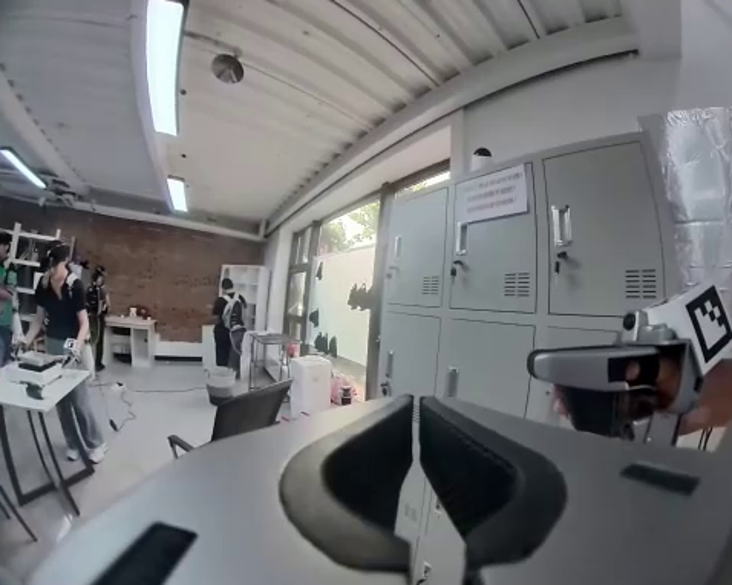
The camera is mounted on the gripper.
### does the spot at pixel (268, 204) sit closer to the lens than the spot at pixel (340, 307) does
No

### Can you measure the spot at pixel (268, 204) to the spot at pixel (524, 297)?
Approx. 3.92m

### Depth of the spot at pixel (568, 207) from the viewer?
Approx. 0.40m

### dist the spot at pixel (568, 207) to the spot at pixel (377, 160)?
Approx. 1.77m

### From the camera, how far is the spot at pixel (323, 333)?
Approx. 2.86m

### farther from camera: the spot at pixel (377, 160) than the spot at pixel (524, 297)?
Yes

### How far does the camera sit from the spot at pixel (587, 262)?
Approx. 0.37m

